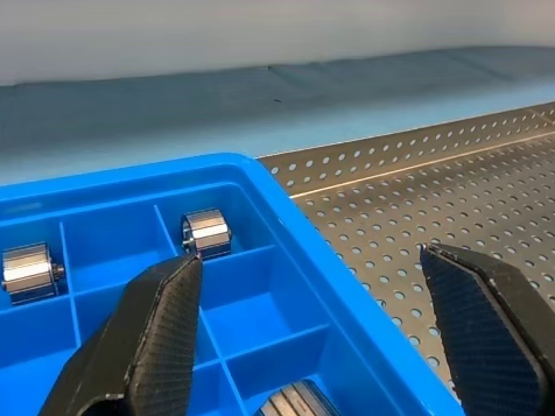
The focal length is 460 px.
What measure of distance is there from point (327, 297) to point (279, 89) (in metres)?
0.341

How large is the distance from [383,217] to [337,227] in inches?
1.51

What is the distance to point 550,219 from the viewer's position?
352 mm

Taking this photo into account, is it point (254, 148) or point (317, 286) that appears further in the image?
point (254, 148)

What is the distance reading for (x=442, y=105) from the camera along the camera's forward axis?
51.3cm

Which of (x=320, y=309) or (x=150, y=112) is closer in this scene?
(x=320, y=309)

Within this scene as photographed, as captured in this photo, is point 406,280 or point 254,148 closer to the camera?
point 406,280

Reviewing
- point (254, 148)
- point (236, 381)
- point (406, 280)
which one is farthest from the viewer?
point (254, 148)

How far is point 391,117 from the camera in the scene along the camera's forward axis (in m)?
0.476

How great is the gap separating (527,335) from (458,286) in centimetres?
2.0

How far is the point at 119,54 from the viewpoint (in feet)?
1.571

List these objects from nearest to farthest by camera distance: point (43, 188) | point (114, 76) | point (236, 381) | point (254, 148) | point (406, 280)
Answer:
point (236, 381) → point (43, 188) → point (406, 280) → point (254, 148) → point (114, 76)

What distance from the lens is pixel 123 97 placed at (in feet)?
1.464

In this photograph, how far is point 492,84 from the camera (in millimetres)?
582

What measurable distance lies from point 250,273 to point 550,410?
0.623 ft

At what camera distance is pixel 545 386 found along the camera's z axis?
0.064 metres

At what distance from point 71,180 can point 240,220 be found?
0.097 metres

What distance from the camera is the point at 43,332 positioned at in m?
0.207

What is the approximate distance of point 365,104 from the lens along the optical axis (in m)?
0.493

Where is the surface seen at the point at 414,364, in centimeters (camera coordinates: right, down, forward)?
(5.0, 5.8, 17.1)

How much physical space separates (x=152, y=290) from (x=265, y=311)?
0.176 m

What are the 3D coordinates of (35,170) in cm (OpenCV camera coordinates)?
(-18.3, -2.8, 34.2)

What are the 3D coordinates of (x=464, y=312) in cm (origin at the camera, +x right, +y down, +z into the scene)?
(3.5, 2.0, 8.6)
